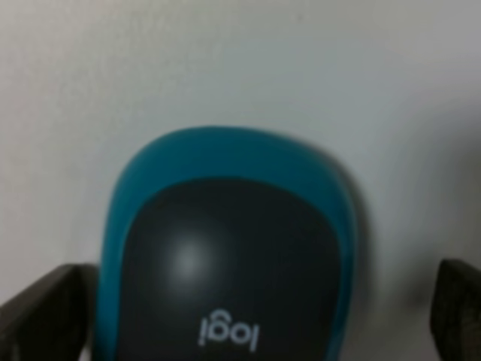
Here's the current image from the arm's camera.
To face the mouse head-on, the arm should shift in its camera frame up.
The left-right offset of the mouse with respect to the end effector is 0.006 metres to the left.
The z-distance from the camera to the mouse is 0.080 metres.
